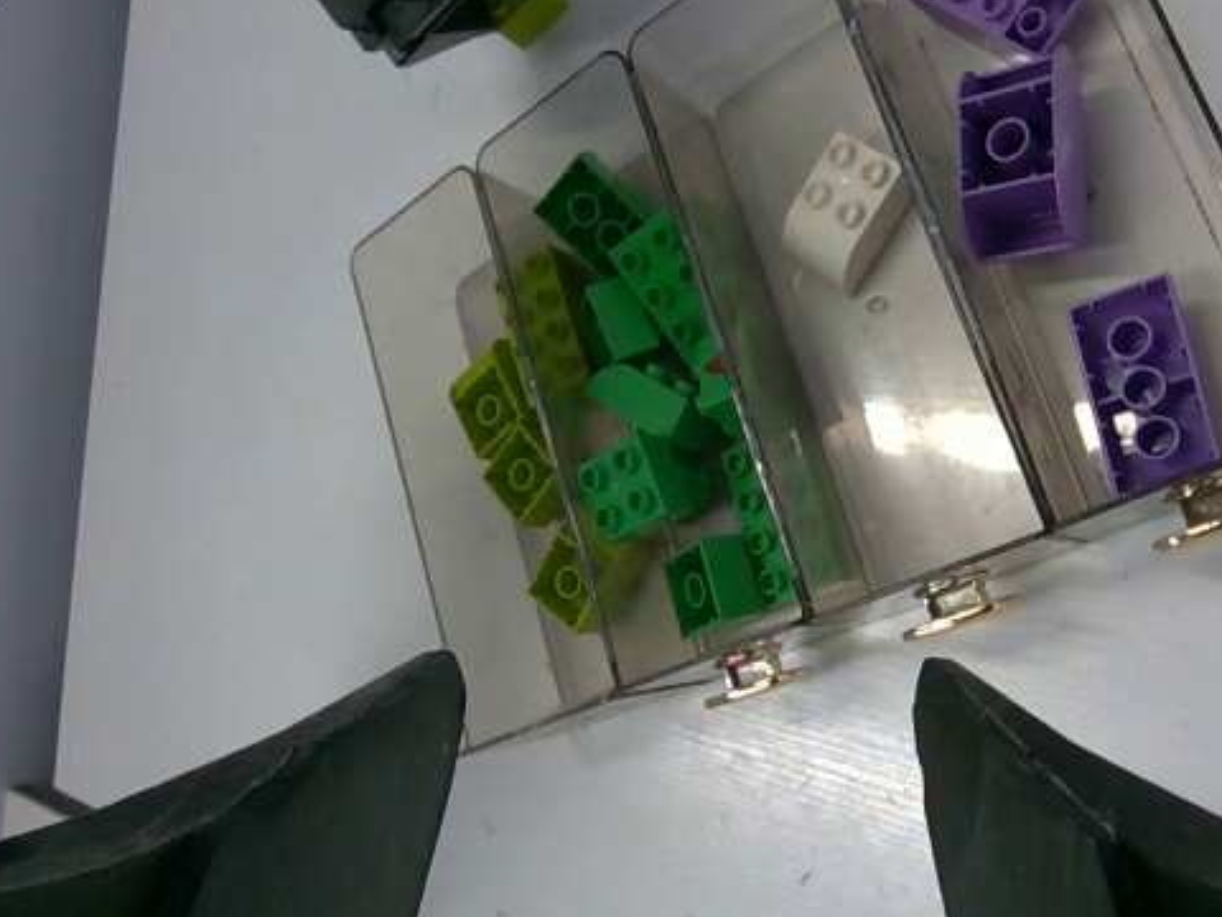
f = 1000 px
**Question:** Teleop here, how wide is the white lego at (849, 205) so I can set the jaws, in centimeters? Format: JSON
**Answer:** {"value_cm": 3.6}

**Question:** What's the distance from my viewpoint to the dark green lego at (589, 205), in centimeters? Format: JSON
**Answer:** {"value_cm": 41.4}

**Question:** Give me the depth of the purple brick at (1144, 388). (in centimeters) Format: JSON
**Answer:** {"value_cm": 31.3}

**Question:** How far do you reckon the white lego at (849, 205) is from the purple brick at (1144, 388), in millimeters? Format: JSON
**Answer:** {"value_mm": 121}

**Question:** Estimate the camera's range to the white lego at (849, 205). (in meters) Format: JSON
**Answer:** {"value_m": 0.355}

